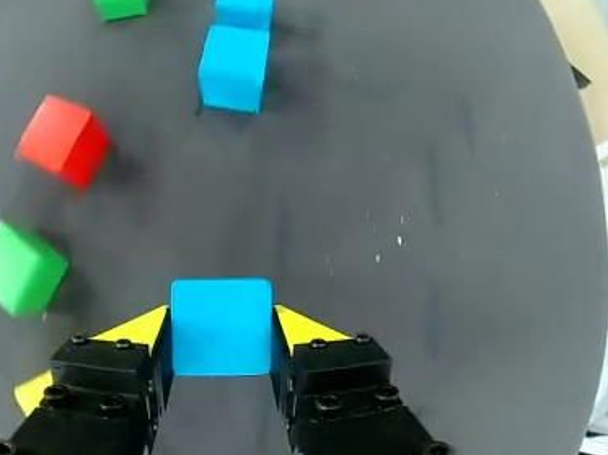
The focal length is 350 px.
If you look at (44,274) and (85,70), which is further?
(85,70)

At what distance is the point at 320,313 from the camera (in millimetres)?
152

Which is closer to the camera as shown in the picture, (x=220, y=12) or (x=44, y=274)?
(x=44, y=274)

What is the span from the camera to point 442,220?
0.171m

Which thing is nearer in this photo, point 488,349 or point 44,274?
point 44,274

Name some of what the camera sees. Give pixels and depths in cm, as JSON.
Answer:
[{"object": "blue cube", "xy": [222, 325], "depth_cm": 9.8}]

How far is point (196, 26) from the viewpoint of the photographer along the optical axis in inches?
6.69

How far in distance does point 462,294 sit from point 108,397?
0.163 m

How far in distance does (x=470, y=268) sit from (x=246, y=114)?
0.142 metres

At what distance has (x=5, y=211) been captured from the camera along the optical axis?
0.132 metres

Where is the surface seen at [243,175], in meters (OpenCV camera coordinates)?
(-0.028, -0.024, 0.157)

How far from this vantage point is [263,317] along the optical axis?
100mm

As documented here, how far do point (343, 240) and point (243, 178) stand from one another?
54 millimetres

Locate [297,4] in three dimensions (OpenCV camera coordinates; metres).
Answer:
(0.002, -0.139, 0.184)

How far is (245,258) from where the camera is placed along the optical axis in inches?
5.93

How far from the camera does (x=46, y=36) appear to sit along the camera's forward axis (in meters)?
0.153

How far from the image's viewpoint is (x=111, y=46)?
159 mm

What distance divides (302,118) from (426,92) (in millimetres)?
80
